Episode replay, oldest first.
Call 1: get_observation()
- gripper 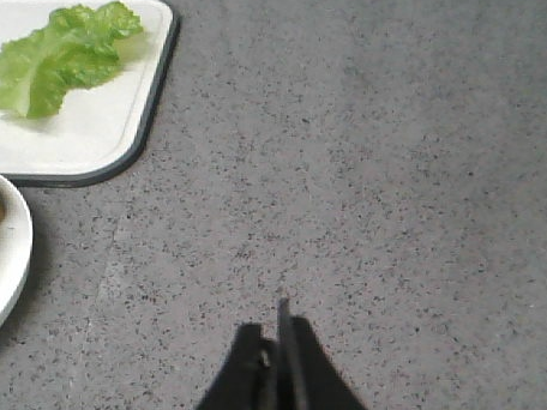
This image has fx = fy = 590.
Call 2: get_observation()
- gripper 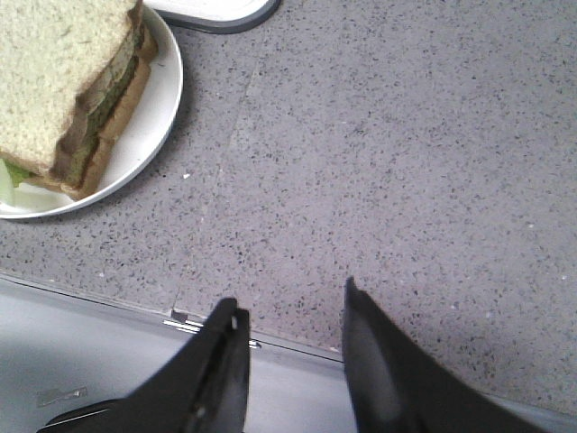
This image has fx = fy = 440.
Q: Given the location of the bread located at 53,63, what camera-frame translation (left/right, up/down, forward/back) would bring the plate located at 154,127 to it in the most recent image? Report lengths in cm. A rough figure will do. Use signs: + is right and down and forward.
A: (-6, -4, -2)
